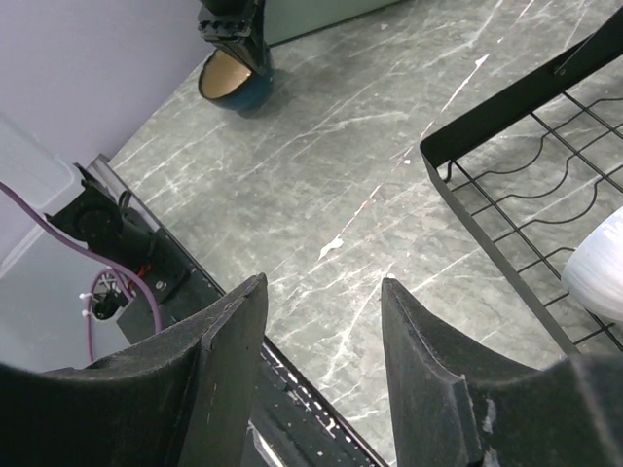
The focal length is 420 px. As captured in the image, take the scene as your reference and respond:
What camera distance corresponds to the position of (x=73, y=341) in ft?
1.972

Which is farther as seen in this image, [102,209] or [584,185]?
[102,209]

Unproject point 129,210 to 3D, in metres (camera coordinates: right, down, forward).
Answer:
(-0.283, -0.036, 0.679)

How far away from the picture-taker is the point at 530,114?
413 mm

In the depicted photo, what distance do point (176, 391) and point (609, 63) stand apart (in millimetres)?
528

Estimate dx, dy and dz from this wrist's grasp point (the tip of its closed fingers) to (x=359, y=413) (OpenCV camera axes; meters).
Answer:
(0.040, 0.147, 0.235)

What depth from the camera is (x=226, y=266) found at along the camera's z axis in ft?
1.779

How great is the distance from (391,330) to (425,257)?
32.2cm

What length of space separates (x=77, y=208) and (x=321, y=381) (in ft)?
1.104

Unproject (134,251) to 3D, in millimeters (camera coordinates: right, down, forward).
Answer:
(-232, 24, 571)

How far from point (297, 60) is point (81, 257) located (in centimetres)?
46.3

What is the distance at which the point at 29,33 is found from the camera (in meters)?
0.647

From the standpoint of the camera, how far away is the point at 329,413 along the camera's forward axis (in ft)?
1.306

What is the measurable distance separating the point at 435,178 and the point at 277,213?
22.2 centimetres

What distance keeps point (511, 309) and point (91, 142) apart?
2.430ft

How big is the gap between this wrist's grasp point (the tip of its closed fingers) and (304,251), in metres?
0.347

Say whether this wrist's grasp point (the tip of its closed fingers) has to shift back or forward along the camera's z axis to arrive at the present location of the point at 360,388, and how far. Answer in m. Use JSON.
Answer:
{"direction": "forward", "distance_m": 0.245}

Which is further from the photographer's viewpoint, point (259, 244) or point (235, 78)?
point (235, 78)

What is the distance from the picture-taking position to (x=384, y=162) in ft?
1.648

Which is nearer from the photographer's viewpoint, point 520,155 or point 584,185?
point 584,185

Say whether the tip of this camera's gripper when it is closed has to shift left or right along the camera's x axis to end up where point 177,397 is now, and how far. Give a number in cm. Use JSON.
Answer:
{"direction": "left", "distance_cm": 2.5}

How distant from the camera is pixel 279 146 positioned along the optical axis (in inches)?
23.56

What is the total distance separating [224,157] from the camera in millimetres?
644

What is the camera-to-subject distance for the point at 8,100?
67.3cm

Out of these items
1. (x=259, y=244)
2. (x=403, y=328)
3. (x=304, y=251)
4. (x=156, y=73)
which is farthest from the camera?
(x=156, y=73)

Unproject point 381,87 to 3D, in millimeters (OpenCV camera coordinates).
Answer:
(94, -198, 563)

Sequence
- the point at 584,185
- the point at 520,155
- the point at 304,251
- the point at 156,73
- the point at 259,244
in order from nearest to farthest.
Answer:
the point at 584,185 → the point at 520,155 → the point at 304,251 → the point at 259,244 → the point at 156,73
